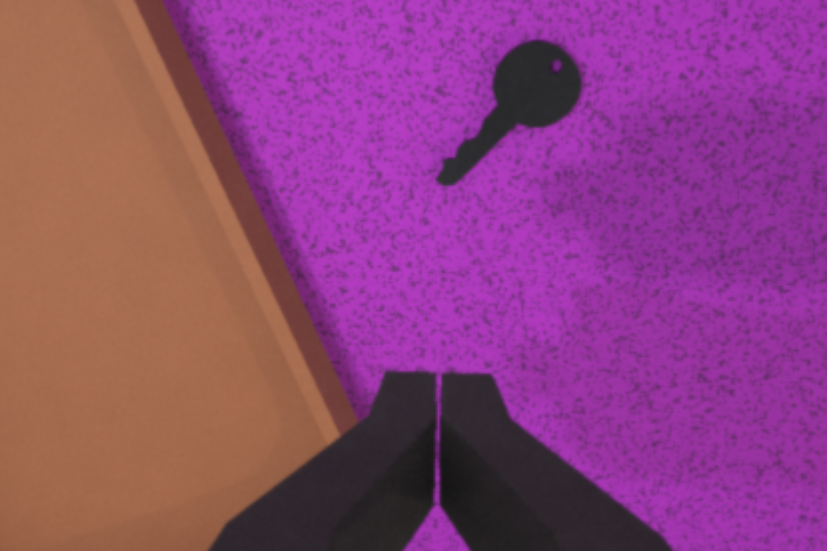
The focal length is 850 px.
Break down the path from the hand to the key into its three gripper-frame parts. Reply in plain English. You'd move 2.6 cm to the right, 4.6 cm up and 10.5 cm forward.
Break down the path from the hand to the point at 70,132 into its three gripper-frame parts. Reply in plain English. You'd move 11.4 cm to the left, 3.5 cm up and 11.1 cm forward.
Break down the path from the hand to the point at 610,150 into its three gripper-frame parts. Reply in plain English. You'd move 5.5 cm to the right, 3.1 cm up and 10.8 cm forward.
Sideways distance, fingertips to the tray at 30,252? Reply in plain English. It comes to 13.2 cm to the left.
Is the tray still farther away than 7 cm along the line the tool tip is pointing? Yep
